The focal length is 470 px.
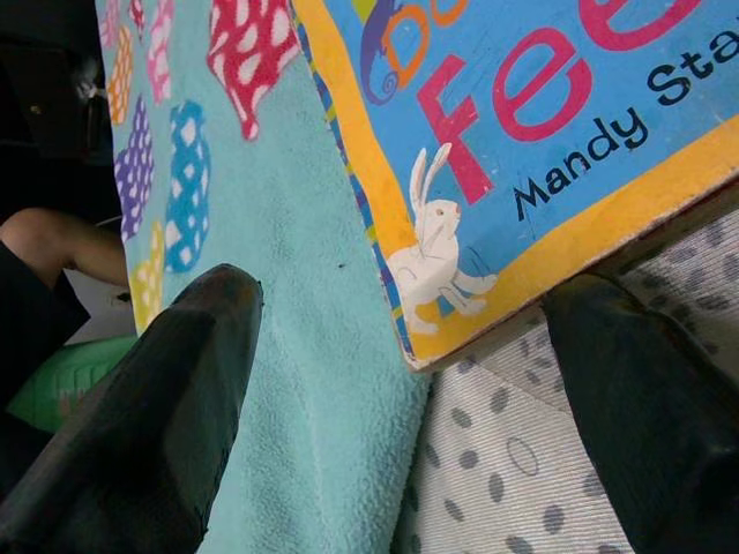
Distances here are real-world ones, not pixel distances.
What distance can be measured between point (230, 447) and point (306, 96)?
5.56 inches

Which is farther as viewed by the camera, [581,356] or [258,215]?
[258,215]

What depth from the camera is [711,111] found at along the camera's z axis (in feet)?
0.233

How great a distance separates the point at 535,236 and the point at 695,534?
2.18 inches

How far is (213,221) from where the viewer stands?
267mm

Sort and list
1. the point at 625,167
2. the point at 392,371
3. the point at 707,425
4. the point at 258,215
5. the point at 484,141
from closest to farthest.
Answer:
the point at 707,425, the point at 625,167, the point at 484,141, the point at 392,371, the point at 258,215

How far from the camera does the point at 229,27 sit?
0.255 metres

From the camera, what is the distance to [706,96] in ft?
0.235

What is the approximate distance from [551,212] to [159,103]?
0.365m

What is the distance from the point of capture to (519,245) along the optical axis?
0.098 metres

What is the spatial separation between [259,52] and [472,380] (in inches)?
7.39

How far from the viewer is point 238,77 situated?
24.2 cm

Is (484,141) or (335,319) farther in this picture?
(335,319)

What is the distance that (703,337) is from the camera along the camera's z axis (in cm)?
8.5

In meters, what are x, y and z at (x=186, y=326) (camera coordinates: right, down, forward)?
(-0.027, 0.008, 0.069)

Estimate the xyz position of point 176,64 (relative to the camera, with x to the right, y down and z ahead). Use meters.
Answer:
(-0.141, -0.154, 0.334)

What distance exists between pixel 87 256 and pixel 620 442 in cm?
103.7

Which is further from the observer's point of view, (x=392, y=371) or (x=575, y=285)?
(x=392, y=371)

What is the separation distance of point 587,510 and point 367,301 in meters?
0.077

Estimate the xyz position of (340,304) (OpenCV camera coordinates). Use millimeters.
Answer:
(-10, 10, 155)

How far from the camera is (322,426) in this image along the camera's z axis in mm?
162

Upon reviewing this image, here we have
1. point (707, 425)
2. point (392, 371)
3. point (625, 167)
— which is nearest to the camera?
point (707, 425)

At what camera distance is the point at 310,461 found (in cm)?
16.9
